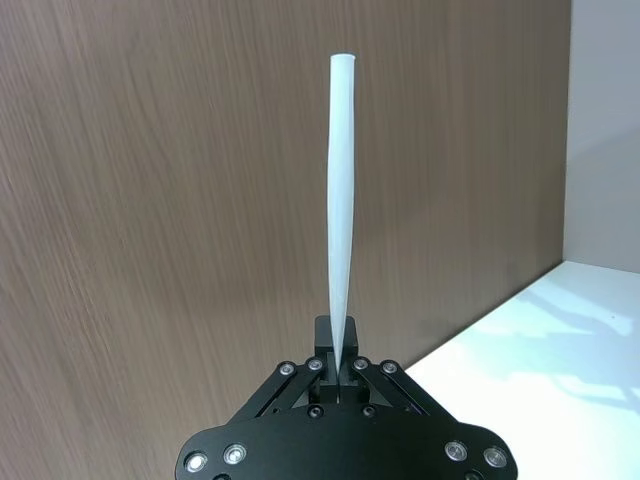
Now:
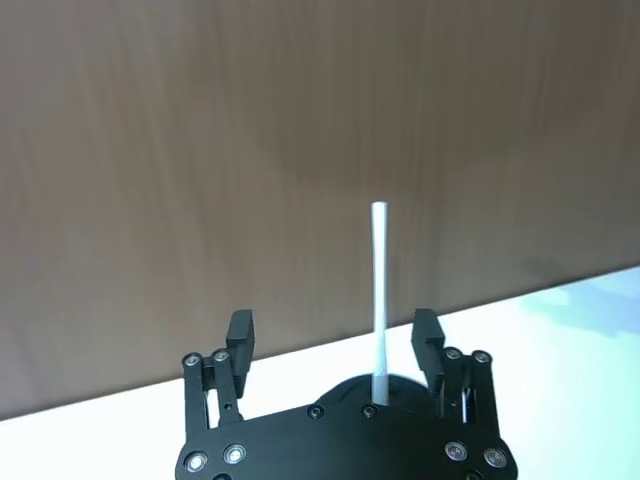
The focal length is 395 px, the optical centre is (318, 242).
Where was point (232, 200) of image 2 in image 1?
[110, 357]
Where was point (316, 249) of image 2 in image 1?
[217, 379]
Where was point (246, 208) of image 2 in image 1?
[128, 360]
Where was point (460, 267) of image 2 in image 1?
[364, 351]
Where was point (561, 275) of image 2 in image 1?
[450, 329]
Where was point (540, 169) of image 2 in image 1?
[411, 244]
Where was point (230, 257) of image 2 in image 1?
[118, 420]
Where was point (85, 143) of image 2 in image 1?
out of view
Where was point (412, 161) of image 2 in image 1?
[297, 266]
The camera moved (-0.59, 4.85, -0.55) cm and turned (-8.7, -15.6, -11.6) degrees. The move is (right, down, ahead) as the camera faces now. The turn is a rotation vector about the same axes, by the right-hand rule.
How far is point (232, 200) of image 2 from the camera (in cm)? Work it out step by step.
Same point in image 1: (110, 357)
Lens distortion: small
Without the rotation = (110, 357) rotated by (8.7, 15.6, 11.6) degrees = (225, 258)
Disparity in y = 258 - 200 = 58 px
Pixels from centre = 258 - 242 = 16 px
Depth = (focal length × move down - pixels from centre × move ahead) / disparity = (395 × 4.85 - 16 × (-0.55)) / 58 = (1915.75 - (-8.8)) / 58 = 1924.55 / 58 = 33.2 cm
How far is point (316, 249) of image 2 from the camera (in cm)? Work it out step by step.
Same point in image 1: (217, 379)
Lens distortion: small
Without the rotation = (217, 379) rotated by (8.7, 15.6, 11.6) degrees = (310, 300)
Disparity in y = 300 - 249 = 51 px
Pixels from centre = 300 - 242 = 58 px
Depth = (focal length × move down - pixels from centre × move ahead) / disparity = (395 × 4.85 - 58 × (-0.55)) / 51 = (1915.75 - (-31.9)) / 51 = 1947.65 / 51 = 38.2 cm
